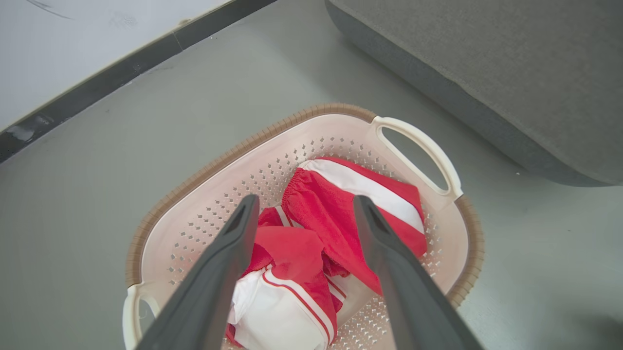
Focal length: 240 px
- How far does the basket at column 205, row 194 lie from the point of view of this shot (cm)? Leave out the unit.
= 26.7
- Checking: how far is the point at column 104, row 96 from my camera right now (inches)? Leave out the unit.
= 20.5
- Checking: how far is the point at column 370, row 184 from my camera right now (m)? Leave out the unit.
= 0.266
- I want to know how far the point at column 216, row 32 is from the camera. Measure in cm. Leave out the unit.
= 58.2
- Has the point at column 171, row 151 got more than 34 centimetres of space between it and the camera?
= Yes
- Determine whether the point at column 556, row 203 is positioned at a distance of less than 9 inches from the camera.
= No
